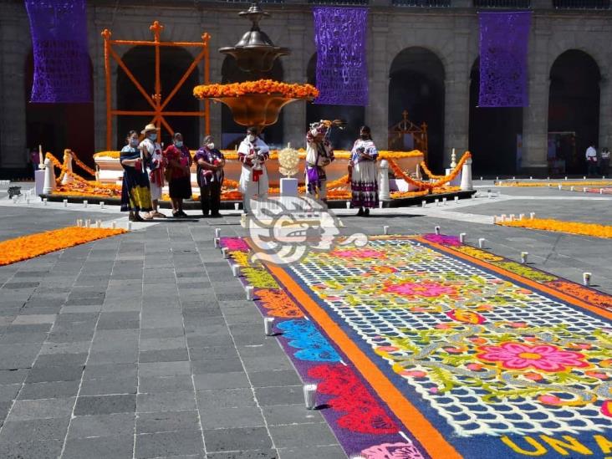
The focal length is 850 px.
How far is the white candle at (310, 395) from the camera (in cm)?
483.6
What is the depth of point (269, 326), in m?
6.58
